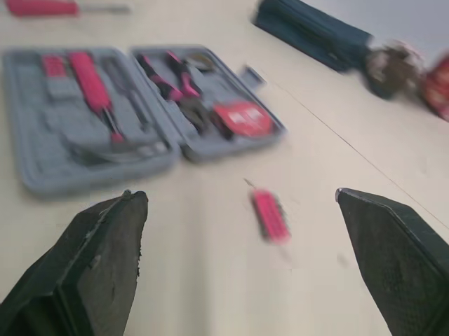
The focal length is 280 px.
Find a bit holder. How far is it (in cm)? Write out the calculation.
Position in the image: (270, 213)
Endpoints: (255, 214), (280, 205)
Size in pixels = √((280 − 255)² + (214 − 205)²) = 27 px
True size ≈ 2.5 cm
Distance from the camera = focal length × true size ÷ size in pixels = 280 × 2.5 ÷ 27 = 25.9 cm
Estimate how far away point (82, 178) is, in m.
0.208
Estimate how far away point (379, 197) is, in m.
0.082
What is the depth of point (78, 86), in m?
0.278
